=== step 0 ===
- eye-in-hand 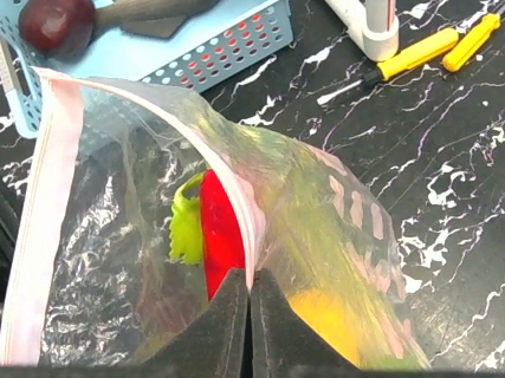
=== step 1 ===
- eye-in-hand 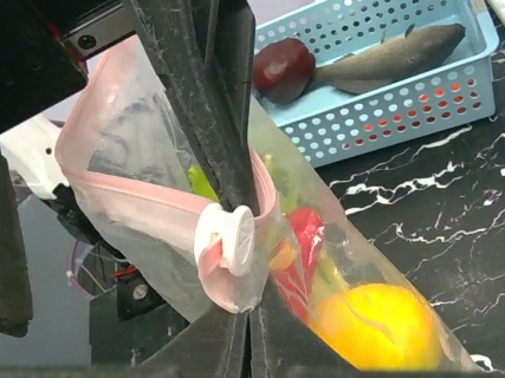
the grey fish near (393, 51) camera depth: 58.8 centimetres
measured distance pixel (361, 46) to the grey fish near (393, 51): 9.4 centimetres
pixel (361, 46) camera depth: 67.5 centimetres
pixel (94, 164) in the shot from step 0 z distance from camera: 19.5 centimetres
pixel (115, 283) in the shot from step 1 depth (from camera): 61.3 centimetres
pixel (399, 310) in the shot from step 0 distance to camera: 43.1 centimetres
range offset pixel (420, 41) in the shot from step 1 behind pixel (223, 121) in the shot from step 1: 44.6 centimetres
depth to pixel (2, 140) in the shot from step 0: 60.6 centimetres
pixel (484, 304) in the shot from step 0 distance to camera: 42.3 centimetres
